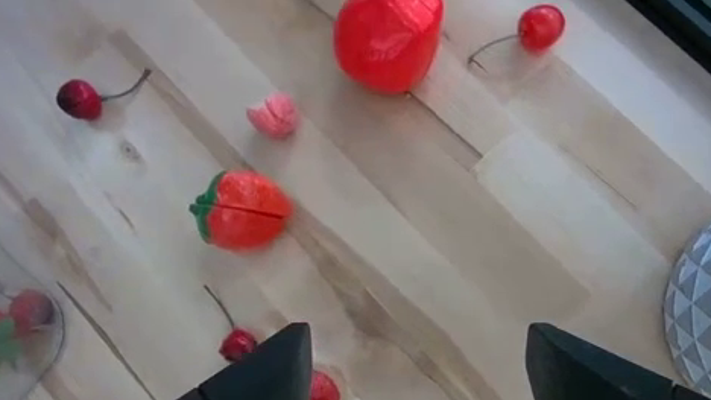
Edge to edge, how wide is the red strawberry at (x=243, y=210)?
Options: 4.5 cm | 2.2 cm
4.5 cm
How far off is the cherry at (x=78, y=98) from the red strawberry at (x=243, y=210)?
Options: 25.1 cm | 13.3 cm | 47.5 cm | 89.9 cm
13.3 cm
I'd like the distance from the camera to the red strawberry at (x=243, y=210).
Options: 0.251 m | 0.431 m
0.251 m
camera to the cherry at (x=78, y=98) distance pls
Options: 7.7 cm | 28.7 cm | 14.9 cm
28.7 cm
